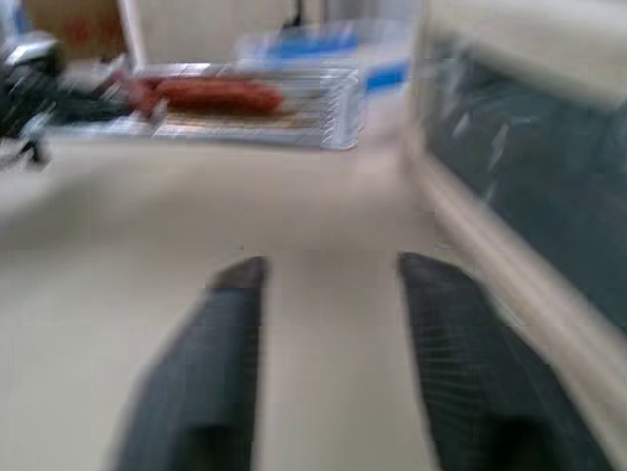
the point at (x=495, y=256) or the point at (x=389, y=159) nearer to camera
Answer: the point at (x=495, y=256)
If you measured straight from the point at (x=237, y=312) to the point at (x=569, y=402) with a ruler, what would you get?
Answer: about 48 mm
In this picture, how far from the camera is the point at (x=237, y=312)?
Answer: about 74 mm
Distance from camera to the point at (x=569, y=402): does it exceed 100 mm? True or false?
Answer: false
